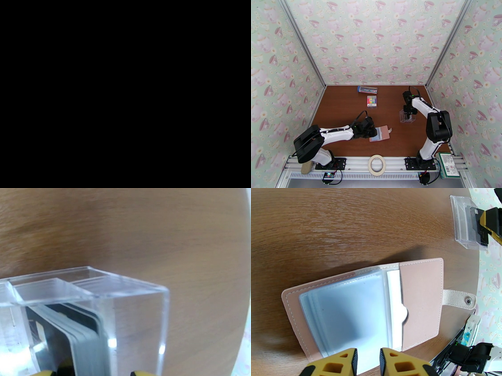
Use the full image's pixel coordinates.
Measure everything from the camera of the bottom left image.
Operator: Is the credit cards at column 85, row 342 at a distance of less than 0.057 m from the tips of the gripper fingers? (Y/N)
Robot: Y
